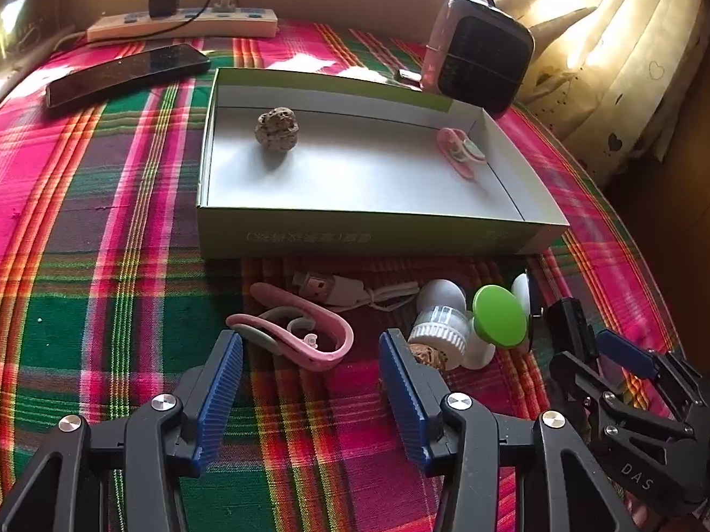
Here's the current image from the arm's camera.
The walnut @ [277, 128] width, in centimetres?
roughly 2.6 centimetres
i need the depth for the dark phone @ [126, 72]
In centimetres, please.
roughly 23.7 centimetres
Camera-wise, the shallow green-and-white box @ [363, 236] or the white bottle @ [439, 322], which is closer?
the white bottle
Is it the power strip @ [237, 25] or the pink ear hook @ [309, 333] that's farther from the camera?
the power strip
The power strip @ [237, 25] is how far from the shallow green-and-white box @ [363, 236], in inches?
roughly 13.9 inches
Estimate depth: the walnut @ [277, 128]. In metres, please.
roughly 0.191 metres
